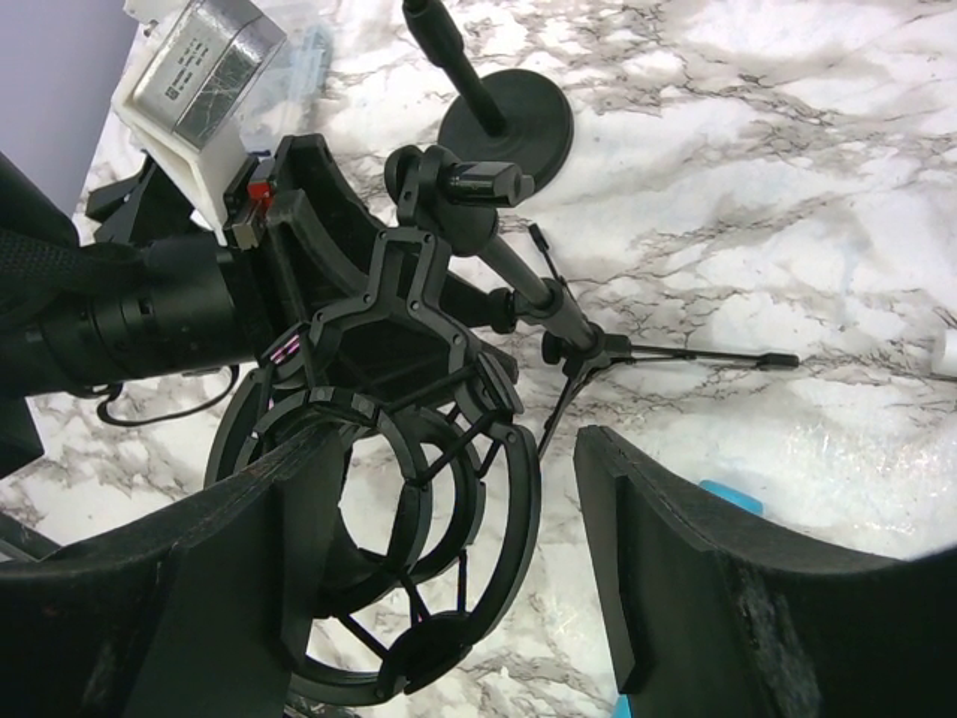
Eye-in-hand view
**Question:** Distance the end effector must still advance to draw level with the clip stand located at <510, 115>, in cm? Digits only.
**Answer:** 34.9

**Question:** is the gripper right of the clip stand located at <510, 115>
**Answer:** nope

